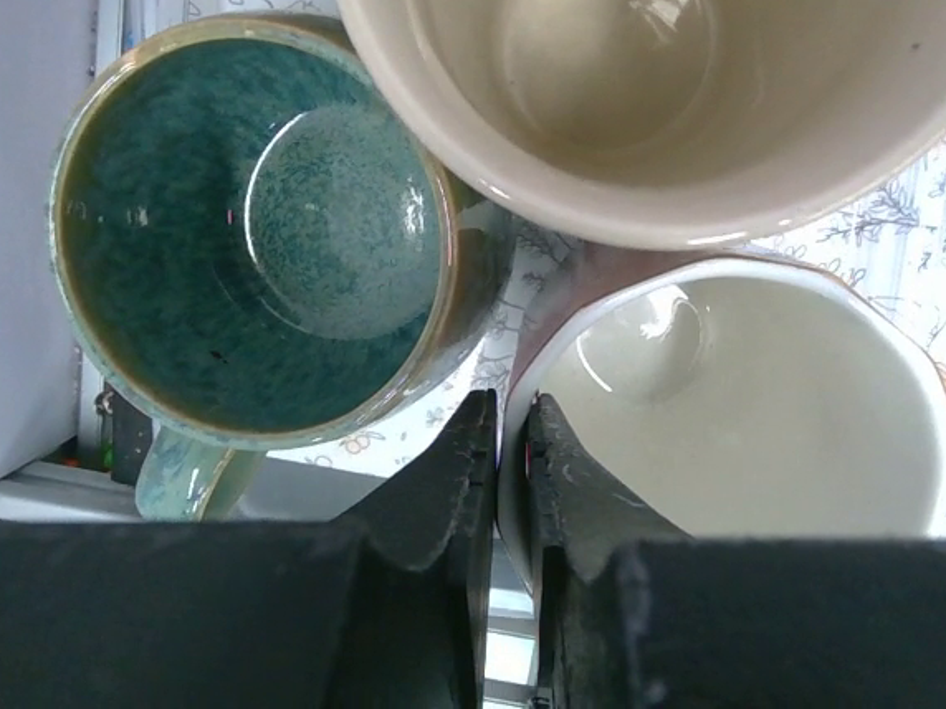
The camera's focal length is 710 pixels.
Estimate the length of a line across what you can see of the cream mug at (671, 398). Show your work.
True span ≈ 7.6 cm
Edges: (505, 417), (934, 370)
Apparent span = √((934 - 505)² + (417 - 370)²) = 432 px
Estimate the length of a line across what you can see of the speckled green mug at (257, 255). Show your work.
True span ≈ 9.0 cm
Edges: (132, 50), (361, 425)
Apparent span = √((361 - 132)² + (425 - 50)²) = 439 px
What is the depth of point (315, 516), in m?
0.256
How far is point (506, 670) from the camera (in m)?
0.265
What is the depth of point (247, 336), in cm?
21.5
